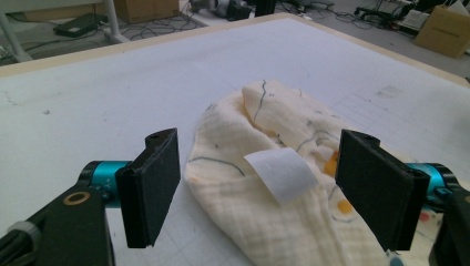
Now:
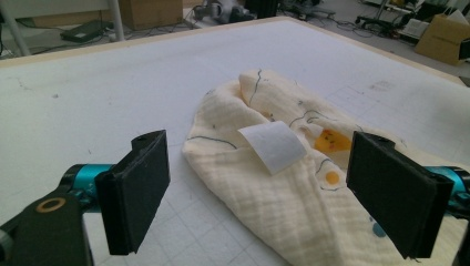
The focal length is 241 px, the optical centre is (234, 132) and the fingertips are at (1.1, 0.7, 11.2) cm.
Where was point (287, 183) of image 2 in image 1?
[298, 216]
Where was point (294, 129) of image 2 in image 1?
[303, 154]
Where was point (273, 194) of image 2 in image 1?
[283, 229]
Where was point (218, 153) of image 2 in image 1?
[223, 183]
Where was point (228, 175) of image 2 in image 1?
[235, 208]
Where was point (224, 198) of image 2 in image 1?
[231, 234]
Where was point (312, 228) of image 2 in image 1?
out of view
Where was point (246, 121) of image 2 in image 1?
[252, 144]
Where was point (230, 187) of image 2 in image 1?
[236, 222]
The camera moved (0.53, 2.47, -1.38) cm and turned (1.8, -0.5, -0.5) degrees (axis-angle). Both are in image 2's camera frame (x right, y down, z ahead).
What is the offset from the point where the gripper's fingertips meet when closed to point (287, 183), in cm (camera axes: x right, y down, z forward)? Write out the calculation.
Match in image 1: (298, 216)
Lens distortion: small
With the camera's turn undone = (298, 216) rotated by (-1.8, 0.5, 0.5) degrees = (300, 225)
Disparity in y = 225 - 183 = 42 px
Pixels from centre = 225 - 132 = 93 px
Depth = (focal length * move down - pixels from centre * move ahead) / disparity = (241 * 2.47 - 93 * (-1.38)) / 42 = (595.27 - (-128.34)) / 42 = 723.61 / 42 = 17.2 cm
Right of the camera = (x - centre x) * depth / focal length = (287 - 234) * 17.2 / 241 = 3.8 cm
Down from the camera = (y - centre y) * depth / focal length = (183 - 132) * 17.2 / 241 = 3.6 cm
Offset = (right, down, depth) - fingertips = (3.8, 3.6, 17.2) - (1.1, 0.7, 11.2) = (2.7, 2.9, 6.0) cm
Is that point where the fingertips would close? no
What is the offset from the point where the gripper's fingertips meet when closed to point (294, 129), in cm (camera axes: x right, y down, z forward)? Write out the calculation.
Match in image 1: (303, 154)
Lens distortion: small
With the camera's turn undone = (303, 154) rotated by (-1.8, 0.5, 0.5) degrees = (305, 162)
Disparity in y = 162 - 129 = 33 px
Pixels from centre = 162 - 132 = 30 px
Depth = (focal length * move down - pixels from centre * move ahead) / disparity = (241 * 2.47 - 30 * (-1.38)) / 33 = (595.27 - (-41.4)) / 33 = 636.67 / 33 = 19.3 cm
Right of the camera = (x - centre x) * depth / focal length = (294 - 234) * 19.3 / 241 = 4.8 cm
Down from the camera = (y - centre y) * depth / focal length = (129 - 132) * 19.3 / 241 = -0.2 cm
Offset = (right, down, depth) - fingertips = (4.8, -0.2, 19.3) - (1.1, 0.7, 11.2) = (3.7, -0.9, 8.1) cm
Is that point where the fingertips would close? no
